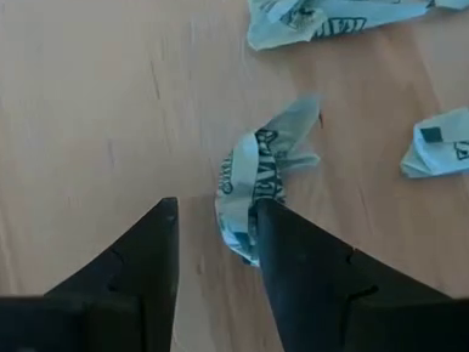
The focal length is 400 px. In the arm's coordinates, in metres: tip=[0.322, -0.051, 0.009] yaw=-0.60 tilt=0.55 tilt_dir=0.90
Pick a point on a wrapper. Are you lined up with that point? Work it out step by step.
Wrapper: at (235, 227)
Spot straight below the gripper: (219, 216)
Offset right in the image ≈ 0.004 m
Offset up in the image ≈ -0.003 m
Image right, in the arm's axes = (cos(yaw), sin(yaw)) = (cos(-0.60), sin(-0.60)) = (0.825, -0.565)
Image up, in the arm's axes = (-sin(yaw), cos(yaw)) = (0.565, 0.825)
Move = offset right * image right + offset up * image up = 0.004 * (0.825, -0.565) + (-0.003) * (0.565, 0.825) = (0.002, -0.005) m
Target = tip + move = (0.322, -0.051) + (0.002, -0.005) = (0.324, -0.056) m
Length of the move = sqrt(0.002^2 + (-0.005)^2) = 0.005 m
Lined up (within 0.02 m)? 0.005 < 0.02, so yes
